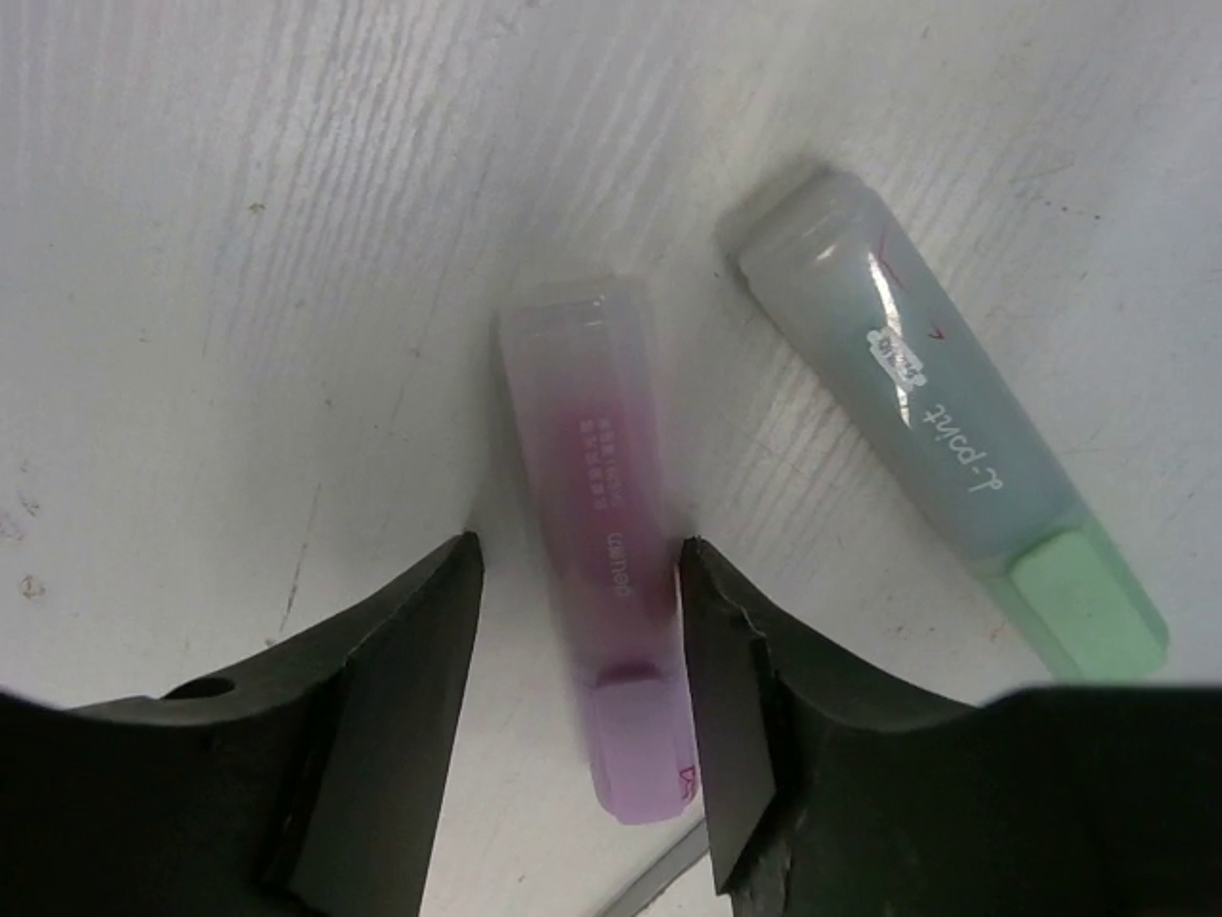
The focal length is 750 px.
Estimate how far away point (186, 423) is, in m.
0.14
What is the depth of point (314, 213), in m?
0.12
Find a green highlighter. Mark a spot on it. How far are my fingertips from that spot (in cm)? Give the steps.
Where the fingertips would meet: at (579, 553), depth ≈ 14.9 cm
Green highlighter: at (833, 268), depth ≈ 11.3 cm
Ahead = object depth − fingertip depth = 11.3 − 14.9 = -3.6 cm
Right of the fingertips ≈ 4.0 cm
Down from the fingertips ≈ -4.7 cm
Straight-line distance = √(ahead² + right² + down²) = √((-3.6)² + 4.0² + (-4.7)²) = 7.1 cm
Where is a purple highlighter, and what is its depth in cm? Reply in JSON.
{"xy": [575, 352], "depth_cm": 12.4}
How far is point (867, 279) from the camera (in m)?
0.11
